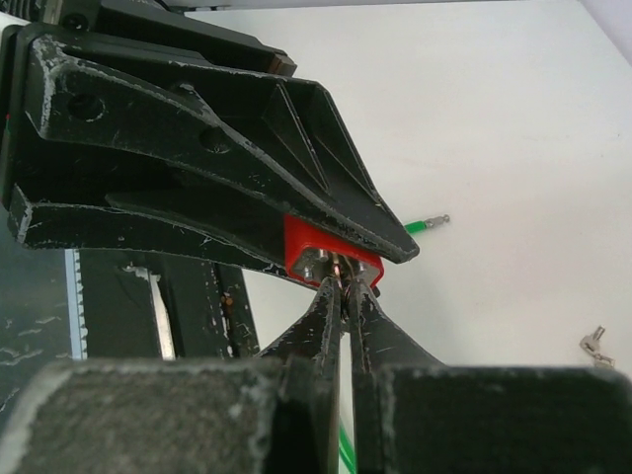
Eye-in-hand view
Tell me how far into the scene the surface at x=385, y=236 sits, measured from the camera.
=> It's 0.148 metres away.
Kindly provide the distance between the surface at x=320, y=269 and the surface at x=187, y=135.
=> Close to 0.060 metres.
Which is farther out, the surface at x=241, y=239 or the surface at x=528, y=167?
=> The surface at x=528, y=167 is further.
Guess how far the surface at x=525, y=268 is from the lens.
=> About 0.471 metres from the camera.
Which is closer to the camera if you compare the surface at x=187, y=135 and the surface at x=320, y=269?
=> The surface at x=187, y=135 is closer to the camera.
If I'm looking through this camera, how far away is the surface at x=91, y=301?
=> Its depth is about 0.398 metres.
